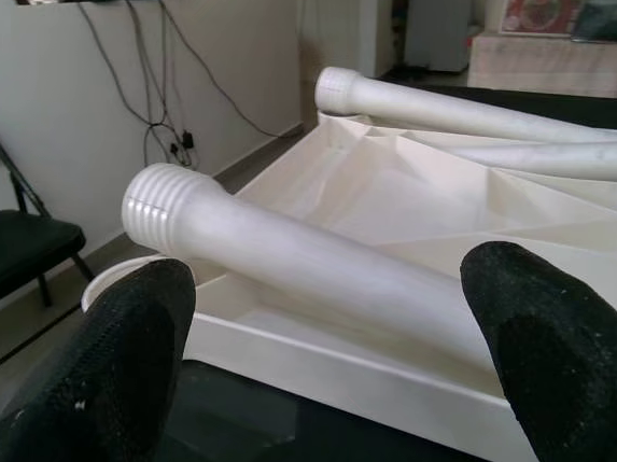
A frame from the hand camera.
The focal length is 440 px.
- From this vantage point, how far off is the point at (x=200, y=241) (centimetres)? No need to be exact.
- around 19 centimetres
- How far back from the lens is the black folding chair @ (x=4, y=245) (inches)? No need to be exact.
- around 36 inches
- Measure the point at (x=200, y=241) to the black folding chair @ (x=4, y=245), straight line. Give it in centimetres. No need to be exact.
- around 93 centimetres
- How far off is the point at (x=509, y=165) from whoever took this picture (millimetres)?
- around 322 millimetres
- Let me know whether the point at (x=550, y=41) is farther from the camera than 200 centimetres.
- no
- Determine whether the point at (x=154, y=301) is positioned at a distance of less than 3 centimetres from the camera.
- no
